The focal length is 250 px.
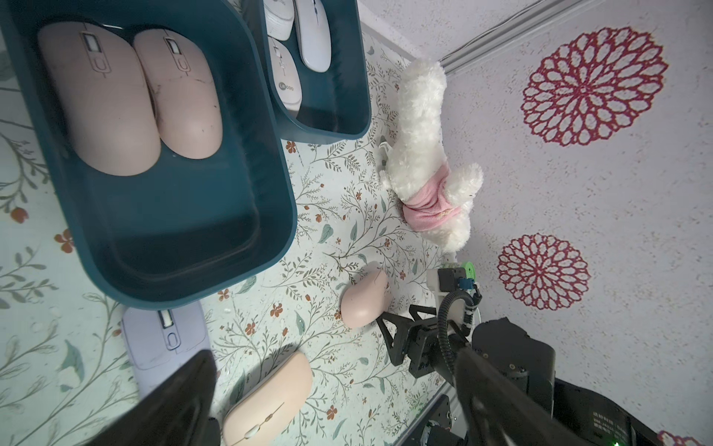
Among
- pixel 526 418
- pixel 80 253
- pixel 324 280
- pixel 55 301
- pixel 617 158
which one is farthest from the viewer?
pixel 617 158

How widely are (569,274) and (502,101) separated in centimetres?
40.5

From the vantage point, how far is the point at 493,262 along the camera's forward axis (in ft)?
2.118

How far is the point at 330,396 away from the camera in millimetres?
351

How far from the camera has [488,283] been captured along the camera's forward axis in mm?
662

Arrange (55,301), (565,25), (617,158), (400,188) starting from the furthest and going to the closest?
(565,25) > (617,158) > (400,188) > (55,301)

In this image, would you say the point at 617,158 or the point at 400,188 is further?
the point at 617,158

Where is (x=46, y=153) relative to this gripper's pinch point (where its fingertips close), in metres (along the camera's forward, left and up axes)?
(0.059, 0.181, 0.090)

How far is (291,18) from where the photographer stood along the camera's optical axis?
1.105ft

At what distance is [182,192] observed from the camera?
0.828ft

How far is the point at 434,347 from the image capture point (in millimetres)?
346

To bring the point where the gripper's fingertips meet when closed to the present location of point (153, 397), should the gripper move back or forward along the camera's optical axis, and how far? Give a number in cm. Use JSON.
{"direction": "back", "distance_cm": 2.5}

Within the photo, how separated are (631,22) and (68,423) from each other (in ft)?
3.023

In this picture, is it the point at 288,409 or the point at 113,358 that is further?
the point at 288,409

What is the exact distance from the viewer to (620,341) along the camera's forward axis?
0.493 meters

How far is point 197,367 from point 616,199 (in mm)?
716

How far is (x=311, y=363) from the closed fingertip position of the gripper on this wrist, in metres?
0.272

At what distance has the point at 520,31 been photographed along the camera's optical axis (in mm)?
554

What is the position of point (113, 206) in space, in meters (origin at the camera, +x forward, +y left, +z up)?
(0.216, 0.195, 0.012)

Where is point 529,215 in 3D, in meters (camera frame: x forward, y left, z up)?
(0.585, -0.450, 0.013)

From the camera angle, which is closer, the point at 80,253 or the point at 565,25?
the point at 80,253

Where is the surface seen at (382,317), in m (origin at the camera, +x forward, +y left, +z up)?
(0.403, -0.070, -0.147)

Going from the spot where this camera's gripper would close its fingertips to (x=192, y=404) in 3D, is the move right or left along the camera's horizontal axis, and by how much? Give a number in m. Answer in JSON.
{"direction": "left", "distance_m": 0.046}

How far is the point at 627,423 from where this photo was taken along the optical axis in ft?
0.666

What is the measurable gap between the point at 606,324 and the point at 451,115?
0.565 m

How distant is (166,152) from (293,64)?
7.56 inches

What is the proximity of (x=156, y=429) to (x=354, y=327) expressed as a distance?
1.122 feet
